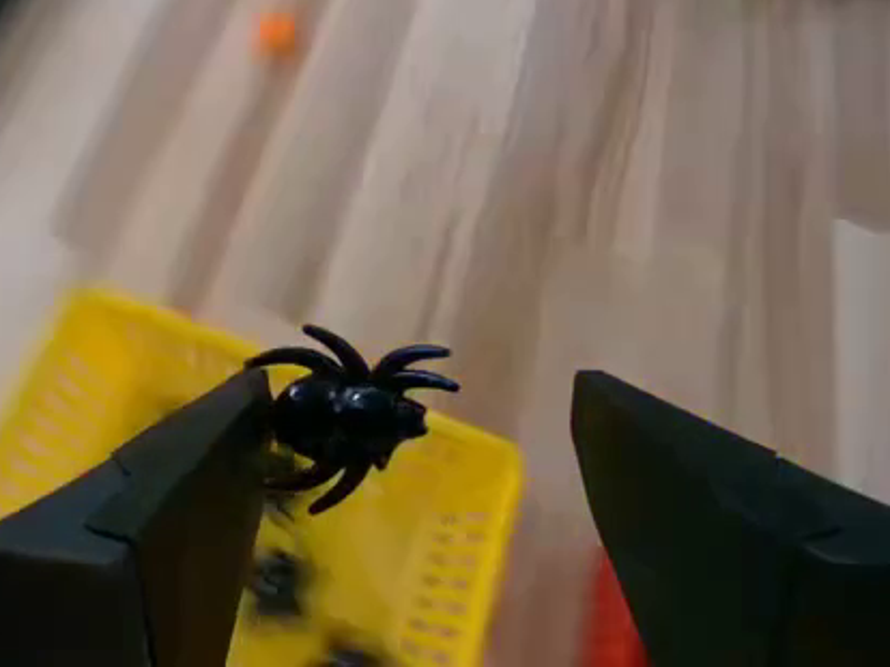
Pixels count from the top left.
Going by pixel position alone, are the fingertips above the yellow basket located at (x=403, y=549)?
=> yes
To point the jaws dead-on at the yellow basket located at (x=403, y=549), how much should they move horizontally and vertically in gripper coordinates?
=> 2mm to the right, then 116mm down
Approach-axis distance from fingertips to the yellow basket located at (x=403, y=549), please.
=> roughly 102mm
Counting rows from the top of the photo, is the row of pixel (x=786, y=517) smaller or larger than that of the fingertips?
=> larger
